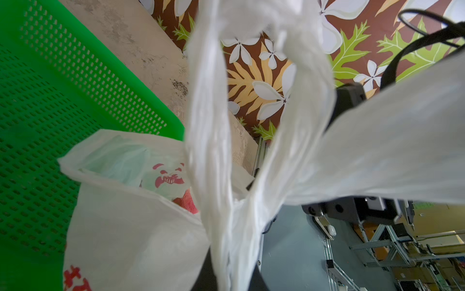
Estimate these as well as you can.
If the end effector should aim straight at the green perforated basket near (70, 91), what in-plane move is needed? 279 mm left, then 35 mm up
Tell me the distance from the camera to the green perforated basket. about 282 mm
